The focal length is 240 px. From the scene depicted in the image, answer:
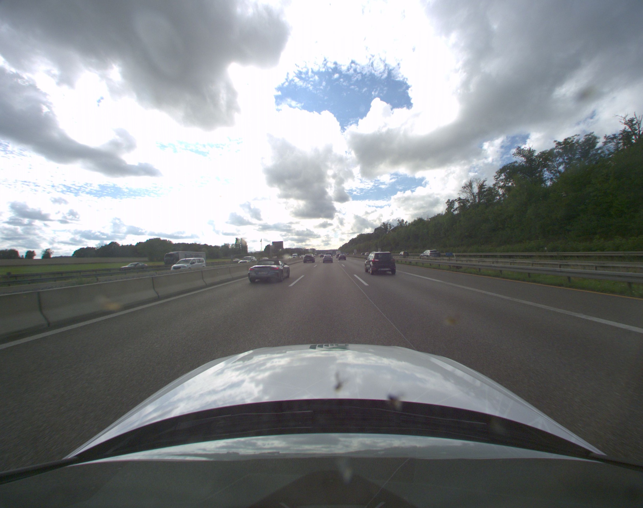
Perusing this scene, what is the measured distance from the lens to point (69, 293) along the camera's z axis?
621 cm

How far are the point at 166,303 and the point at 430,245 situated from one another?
61.8m

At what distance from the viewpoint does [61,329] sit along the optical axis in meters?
5.29

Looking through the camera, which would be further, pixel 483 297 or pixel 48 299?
pixel 483 297

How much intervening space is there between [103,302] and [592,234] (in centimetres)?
3770

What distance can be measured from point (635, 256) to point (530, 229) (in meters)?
14.2

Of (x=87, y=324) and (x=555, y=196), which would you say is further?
(x=555, y=196)

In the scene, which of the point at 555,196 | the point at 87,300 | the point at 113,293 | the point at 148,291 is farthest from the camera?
the point at 555,196

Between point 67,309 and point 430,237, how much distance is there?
216 feet

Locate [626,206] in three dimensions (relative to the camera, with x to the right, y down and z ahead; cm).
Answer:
(2697, -409, 2163)

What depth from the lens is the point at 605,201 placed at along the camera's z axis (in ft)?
78.6

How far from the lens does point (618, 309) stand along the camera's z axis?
5852mm

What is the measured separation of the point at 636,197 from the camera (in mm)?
21388

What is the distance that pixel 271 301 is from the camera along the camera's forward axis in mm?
7988

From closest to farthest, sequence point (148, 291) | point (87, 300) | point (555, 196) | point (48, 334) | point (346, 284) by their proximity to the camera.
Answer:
point (48, 334), point (87, 300), point (148, 291), point (346, 284), point (555, 196)

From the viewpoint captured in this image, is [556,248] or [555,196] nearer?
[556,248]

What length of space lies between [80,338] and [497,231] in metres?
47.2

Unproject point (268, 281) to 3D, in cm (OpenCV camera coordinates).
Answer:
(-276, 139, 1161)

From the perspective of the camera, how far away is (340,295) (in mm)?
8682

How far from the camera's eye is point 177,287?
10371 millimetres

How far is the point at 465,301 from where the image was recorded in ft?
23.5

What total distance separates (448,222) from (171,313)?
2280 inches

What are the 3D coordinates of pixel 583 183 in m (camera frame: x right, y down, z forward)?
(27.83, -7.31, 25.99)
